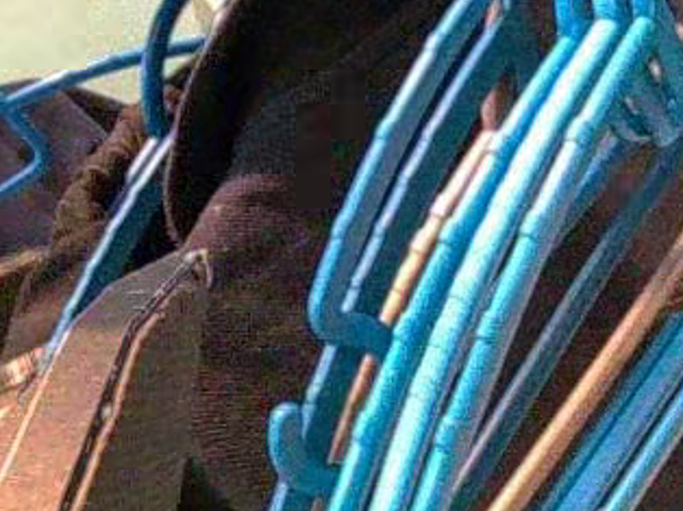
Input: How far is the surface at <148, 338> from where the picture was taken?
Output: 9.0 cm
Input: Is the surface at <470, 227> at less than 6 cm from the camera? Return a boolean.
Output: false
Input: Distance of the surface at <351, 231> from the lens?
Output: 16.1 cm
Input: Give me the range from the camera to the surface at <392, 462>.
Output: 13.4 cm
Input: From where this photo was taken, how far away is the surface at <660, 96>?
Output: 14.8 cm
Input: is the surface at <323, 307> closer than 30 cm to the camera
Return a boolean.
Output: true
